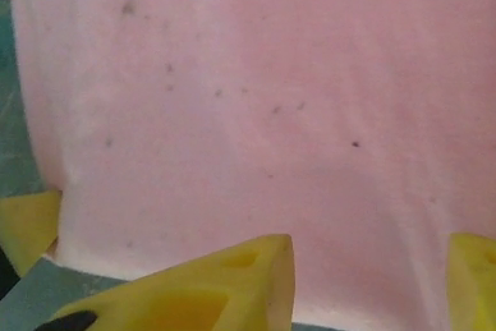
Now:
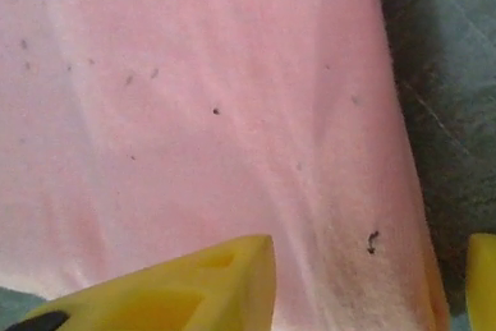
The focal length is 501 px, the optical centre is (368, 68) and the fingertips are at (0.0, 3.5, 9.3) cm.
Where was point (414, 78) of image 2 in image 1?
out of view
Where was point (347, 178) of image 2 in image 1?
[482, 214]
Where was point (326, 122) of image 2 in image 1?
[467, 164]
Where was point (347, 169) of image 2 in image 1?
[483, 206]
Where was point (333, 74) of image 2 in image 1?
[478, 125]
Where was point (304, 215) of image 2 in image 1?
[432, 242]
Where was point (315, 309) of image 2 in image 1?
[433, 327]
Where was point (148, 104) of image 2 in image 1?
[291, 131]
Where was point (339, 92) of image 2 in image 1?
[482, 140]
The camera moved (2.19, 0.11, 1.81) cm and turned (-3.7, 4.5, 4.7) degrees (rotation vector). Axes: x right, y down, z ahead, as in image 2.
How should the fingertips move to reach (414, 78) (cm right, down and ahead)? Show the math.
Match in image 1: out of view, so can't triangulate
Depth ≈ 9.3 cm
Right of the camera = (x − centre x) × depth / focal length = (414 − 368) × 9.3 / 501 = 0.9 cm
Down from the camera = (y − centre y) × depth / focal length = (78 − 68) × 9.3 / 501 = 0.2 cm
Offset = (right, down, depth) − fingertips = (0.9, 0.2, 9.3) − (0.0, 3.5, 9.3) = (0.9, -3.3, 0.0) cm
If I closed now, would that point be between the fingertips? no
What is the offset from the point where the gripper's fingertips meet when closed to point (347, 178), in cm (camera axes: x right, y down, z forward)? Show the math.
Match in image 1: (482, 214)
Lens distortion: small
Without the rotation = (482, 214) rotated by (3.7, -4.5, -4.7) degrees = (450, 170)
Shift in x = 450 − 347 = 103 px
Pixels from centre = 450 − 368 = 82 px
Depth = (focal length × move right − pixels from centre × move ahead) / shift = (501 × 2.19 − 82 × 1.81) / 103 = (1097.19 − 148.42) / 103 = 948.77 / 103 = 9.2 cm
Right of the camera = (x − centre x) × depth / focal length = (347 − 368) × 9.2 / 501 = -0.4 cm
Down from the camera = (y − centre y) × depth / focal length = (178 − 68) × 9.2 / 501 = 2.0 cm
Offset = (right, down, depth) − fingertips = (-0.4, 2.0, 9.2) − (0.0, 3.5, 9.3) = (-0.4, -1.5, -0.1) cm
If I closed now, would that point be between the fingertips? maybe
